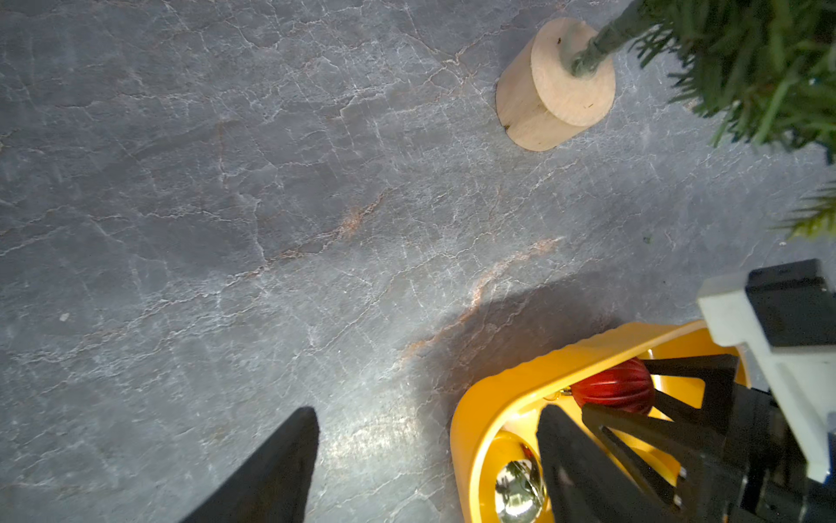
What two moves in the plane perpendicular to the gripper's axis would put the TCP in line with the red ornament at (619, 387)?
Right by 5.1 in, down by 2.7 in
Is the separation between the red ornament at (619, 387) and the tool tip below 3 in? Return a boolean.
False
